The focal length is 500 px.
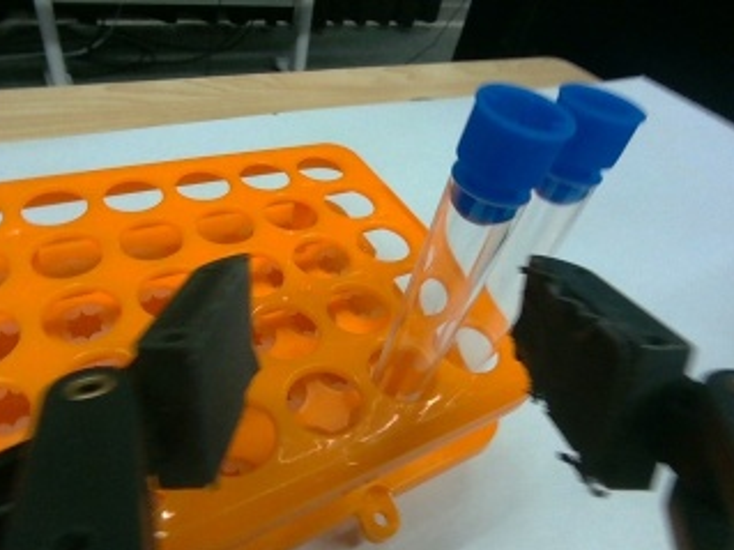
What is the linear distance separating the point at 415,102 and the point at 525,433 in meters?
0.255

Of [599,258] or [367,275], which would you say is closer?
[367,275]

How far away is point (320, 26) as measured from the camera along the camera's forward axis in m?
2.175

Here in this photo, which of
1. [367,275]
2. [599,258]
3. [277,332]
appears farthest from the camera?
[599,258]

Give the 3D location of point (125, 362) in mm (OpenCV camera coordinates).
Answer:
(-57, 21, 115)

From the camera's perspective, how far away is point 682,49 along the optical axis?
2.955 feet

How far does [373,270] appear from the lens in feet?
0.503

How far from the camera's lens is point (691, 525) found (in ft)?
0.208

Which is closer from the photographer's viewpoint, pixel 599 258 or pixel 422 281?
pixel 422 281

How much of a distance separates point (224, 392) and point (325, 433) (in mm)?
39

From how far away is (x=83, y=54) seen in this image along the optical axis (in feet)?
5.188

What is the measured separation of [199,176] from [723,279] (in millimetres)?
277

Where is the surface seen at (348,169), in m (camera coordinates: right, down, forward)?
(-0.007, -0.040, 0.191)

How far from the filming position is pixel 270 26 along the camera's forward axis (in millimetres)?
2080

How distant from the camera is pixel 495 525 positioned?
0.154 m

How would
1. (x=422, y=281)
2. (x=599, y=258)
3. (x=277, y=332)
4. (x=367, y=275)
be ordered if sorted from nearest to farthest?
(x=422, y=281)
(x=277, y=332)
(x=367, y=275)
(x=599, y=258)

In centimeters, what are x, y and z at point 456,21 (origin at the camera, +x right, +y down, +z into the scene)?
(45.6, -129.8, 258.1)

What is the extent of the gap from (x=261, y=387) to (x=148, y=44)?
198.6 centimetres

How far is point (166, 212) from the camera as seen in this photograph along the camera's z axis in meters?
0.151

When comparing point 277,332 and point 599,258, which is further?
point 599,258

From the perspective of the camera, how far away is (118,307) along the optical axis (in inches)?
4.88

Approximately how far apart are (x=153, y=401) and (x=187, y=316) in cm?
1.3

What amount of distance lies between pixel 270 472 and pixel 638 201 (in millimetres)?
305
